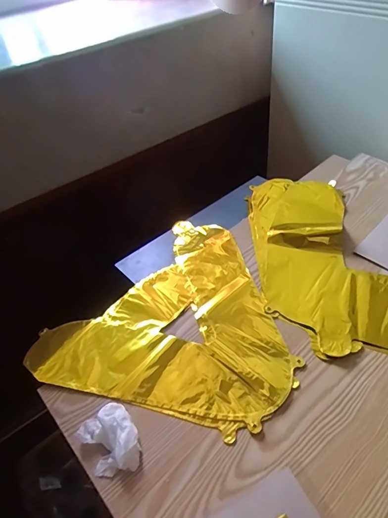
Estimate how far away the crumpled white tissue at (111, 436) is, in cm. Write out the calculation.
Opposite edges: (102, 406), (134, 471)
True span ≈ 8.3 cm
Span in the image = √((134 − 102)² + (471 − 406)²) = 72 px
Focal length ≈ 370 px
Distance from the camera = focal length × true span ÷ span in the image = 370 × 8.3 ÷ 72 = 42.7 cm
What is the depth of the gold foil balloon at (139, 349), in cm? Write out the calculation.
Opposite edges: (41, 382), (228, 230)
True span ≈ 38.1 cm
Span in the image = √((228 − 41)² + (382 − 230)²) = 241 px
Distance from the camera = focal length × true span ÷ span in the image = 370 × 38.1 ÷ 241 = 58.5 cm
